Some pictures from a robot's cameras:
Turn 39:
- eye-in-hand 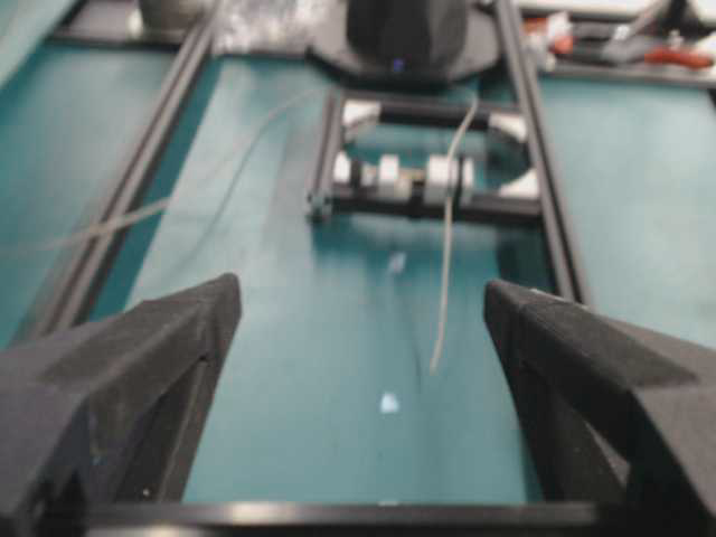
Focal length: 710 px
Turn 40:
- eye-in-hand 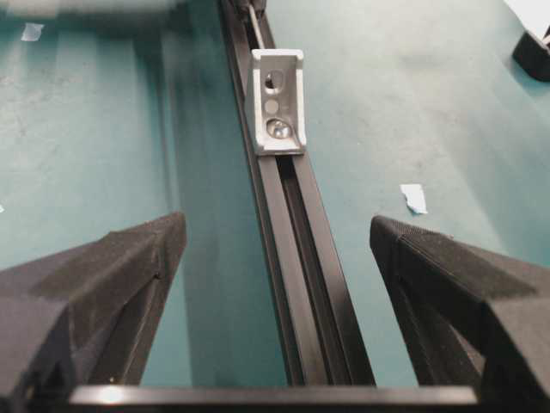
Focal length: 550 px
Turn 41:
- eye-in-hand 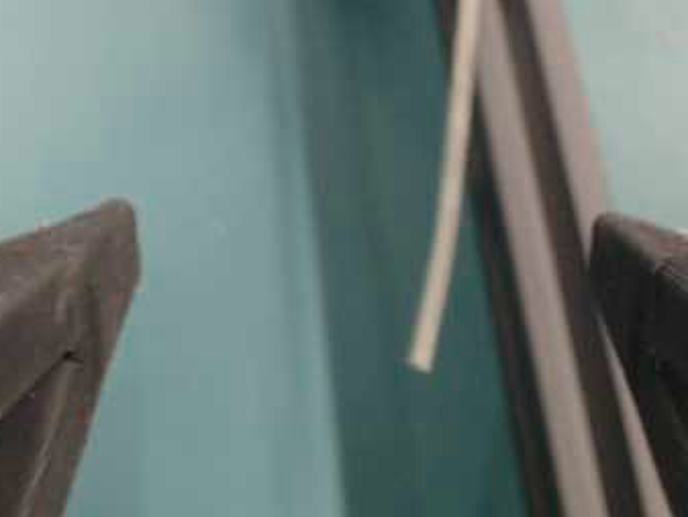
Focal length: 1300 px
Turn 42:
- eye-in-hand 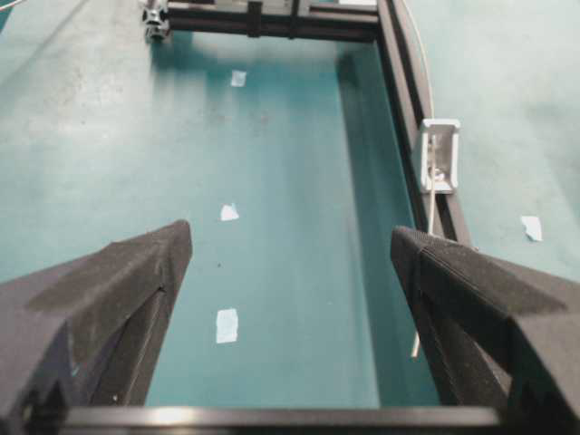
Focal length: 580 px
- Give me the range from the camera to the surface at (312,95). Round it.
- 40 centimeters
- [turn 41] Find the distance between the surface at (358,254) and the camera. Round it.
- 25 centimeters
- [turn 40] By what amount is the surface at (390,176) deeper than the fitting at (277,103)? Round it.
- 5 centimeters
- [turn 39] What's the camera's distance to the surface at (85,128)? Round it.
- 62 centimeters
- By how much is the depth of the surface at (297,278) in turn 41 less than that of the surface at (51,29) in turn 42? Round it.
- 18 centimeters
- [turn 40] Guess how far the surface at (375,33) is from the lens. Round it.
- 34 centimeters
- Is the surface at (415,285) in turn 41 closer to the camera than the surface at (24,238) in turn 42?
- Yes
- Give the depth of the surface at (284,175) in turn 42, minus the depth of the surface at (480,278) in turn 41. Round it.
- 10 centimeters
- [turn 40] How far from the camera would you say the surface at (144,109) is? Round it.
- 26 centimeters
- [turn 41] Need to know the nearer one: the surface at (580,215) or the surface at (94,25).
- The surface at (580,215)
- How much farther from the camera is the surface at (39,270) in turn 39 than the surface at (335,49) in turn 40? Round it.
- 16 centimeters
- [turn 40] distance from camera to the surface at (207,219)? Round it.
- 22 centimeters
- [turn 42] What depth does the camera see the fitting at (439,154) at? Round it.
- 31 centimeters
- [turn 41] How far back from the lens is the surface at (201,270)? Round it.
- 25 centimeters
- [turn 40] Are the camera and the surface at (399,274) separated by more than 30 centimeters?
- No
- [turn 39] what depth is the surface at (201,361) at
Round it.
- 15 centimeters
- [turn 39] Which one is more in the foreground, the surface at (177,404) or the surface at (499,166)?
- The surface at (177,404)
